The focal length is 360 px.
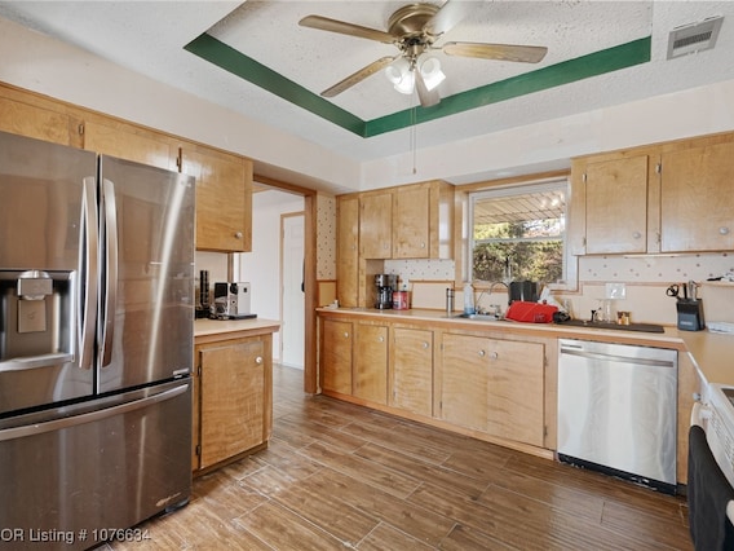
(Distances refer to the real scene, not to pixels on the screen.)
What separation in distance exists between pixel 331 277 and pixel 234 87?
86.8 inches

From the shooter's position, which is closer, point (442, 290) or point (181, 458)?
point (181, 458)

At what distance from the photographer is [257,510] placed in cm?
199

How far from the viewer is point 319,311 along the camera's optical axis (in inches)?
154

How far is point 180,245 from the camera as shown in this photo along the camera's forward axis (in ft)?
6.54

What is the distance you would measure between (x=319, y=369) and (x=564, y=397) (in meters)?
2.39

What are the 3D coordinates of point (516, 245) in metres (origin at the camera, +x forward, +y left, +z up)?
(3.47, -1.43, 0.29)

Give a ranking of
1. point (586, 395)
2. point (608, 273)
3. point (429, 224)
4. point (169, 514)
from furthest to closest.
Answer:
point (429, 224), point (608, 273), point (586, 395), point (169, 514)

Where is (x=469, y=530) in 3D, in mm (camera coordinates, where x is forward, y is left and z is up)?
(1860, -530, -1314)

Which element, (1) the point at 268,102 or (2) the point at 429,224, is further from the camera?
(2) the point at 429,224

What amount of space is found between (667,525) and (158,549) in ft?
8.47

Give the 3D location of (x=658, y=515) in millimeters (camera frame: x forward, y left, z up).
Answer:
(1988, -1597, -1312)

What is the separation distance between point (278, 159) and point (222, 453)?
2.29 meters

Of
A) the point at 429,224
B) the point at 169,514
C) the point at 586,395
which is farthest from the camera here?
the point at 429,224

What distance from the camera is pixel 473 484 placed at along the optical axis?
2276mm

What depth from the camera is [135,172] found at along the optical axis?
5.87 ft

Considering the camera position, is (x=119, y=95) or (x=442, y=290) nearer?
(x=119, y=95)

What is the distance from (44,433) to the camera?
1.48m

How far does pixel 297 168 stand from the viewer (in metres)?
3.25

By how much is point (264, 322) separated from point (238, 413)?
0.65m

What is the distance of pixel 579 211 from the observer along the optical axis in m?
2.79

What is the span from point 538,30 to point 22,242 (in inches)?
106

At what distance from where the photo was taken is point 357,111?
304 centimetres
